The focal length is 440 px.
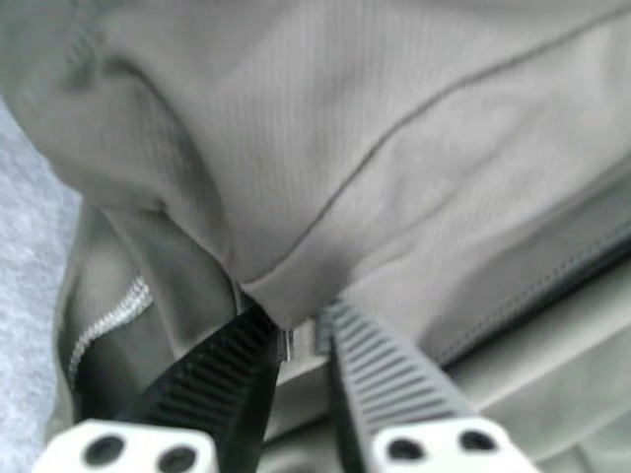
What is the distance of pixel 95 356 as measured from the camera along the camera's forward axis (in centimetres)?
14.0

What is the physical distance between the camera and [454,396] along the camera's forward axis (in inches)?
3.30

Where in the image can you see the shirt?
(394, 148)

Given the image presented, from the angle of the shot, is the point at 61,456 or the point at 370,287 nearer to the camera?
the point at 61,456

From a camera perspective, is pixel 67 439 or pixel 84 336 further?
pixel 84 336

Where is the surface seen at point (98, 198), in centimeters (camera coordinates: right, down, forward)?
(-5.0, -0.9, 10.3)

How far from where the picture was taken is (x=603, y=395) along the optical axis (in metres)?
0.144

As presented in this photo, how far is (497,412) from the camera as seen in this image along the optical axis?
0.490 feet

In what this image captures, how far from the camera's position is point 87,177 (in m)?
0.097

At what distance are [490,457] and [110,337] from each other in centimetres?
11.4

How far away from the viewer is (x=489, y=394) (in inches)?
5.35

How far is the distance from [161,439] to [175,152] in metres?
0.056

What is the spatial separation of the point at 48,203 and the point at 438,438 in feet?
0.366

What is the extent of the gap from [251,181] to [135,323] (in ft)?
0.238

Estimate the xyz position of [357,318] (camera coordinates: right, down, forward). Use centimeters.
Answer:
(1.1, 2.0, 11.1)

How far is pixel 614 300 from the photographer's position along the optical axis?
123 millimetres

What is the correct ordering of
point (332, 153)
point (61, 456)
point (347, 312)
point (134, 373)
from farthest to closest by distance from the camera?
point (134, 373), point (347, 312), point (332, 153), point (61, 456)

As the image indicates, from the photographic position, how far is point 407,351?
9.8cm
